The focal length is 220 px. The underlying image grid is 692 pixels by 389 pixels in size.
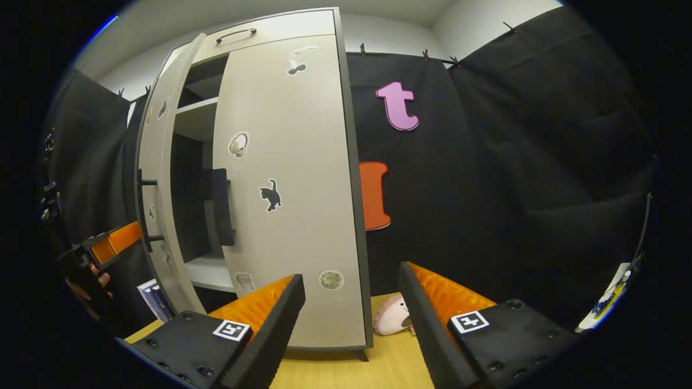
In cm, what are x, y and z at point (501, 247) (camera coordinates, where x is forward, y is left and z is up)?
(70.9, -68.4, -27.9)

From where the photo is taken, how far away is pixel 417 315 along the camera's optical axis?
0.306 feet

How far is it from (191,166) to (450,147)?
102.9 centimetres

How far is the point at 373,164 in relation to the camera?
888 millimetres

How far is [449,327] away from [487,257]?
0.985 m

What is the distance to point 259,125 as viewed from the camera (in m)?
0.336

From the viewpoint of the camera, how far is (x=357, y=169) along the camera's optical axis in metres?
0.350

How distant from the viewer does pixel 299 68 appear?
0.334 m

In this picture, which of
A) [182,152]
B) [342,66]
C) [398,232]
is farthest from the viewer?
[398,232]

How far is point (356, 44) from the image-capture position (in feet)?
3.440

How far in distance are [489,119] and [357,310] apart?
948 millimetres

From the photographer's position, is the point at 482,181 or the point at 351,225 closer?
the point at 351,225

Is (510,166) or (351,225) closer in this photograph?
(351,225)

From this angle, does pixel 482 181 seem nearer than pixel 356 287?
No

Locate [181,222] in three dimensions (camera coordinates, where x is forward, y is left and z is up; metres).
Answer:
(0.457, 0.469, -0.100)

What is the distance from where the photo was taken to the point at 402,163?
2.877ft

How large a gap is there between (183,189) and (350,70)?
91.4 cm

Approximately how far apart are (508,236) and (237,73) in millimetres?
1104

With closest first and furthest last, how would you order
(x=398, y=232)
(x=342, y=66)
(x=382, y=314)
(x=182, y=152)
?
(x=342, y=66), (x=182, y=152), (x=382, y=314), (x=398, y=232)

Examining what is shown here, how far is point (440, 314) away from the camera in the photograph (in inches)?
3.13

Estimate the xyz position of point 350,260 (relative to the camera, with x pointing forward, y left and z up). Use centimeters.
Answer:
(35.8, -0.8, -13.4)

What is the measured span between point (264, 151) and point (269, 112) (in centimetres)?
8.3

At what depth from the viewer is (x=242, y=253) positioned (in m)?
0.347
